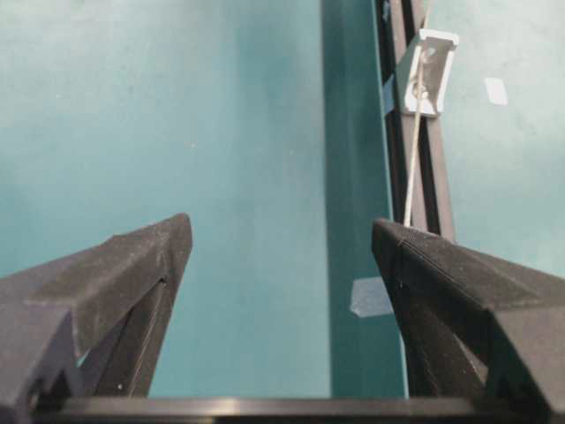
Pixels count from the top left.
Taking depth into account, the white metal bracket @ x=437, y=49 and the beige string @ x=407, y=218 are 8.1 cm apart.
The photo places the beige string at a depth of 24.2 cm.
